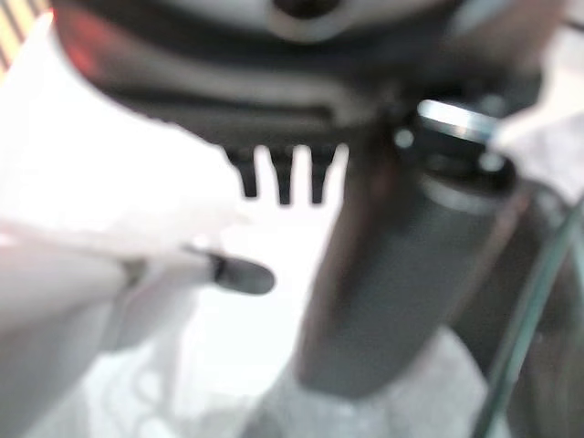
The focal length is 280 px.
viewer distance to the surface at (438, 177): 5 centimeters
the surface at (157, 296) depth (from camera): 24 centimeters
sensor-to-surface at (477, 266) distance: 6 centimeters
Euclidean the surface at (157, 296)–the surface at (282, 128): 23 centimeters
